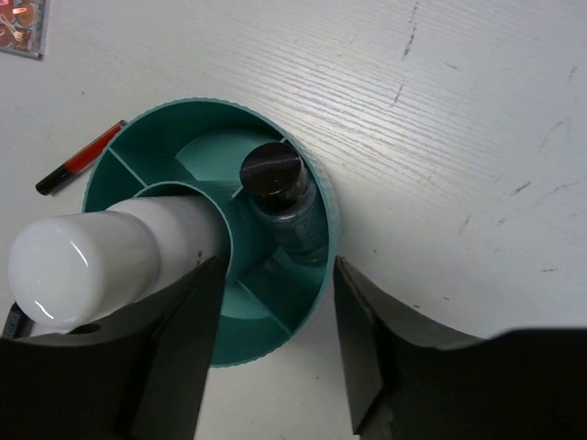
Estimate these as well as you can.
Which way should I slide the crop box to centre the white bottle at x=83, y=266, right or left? left
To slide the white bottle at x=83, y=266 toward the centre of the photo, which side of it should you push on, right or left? left
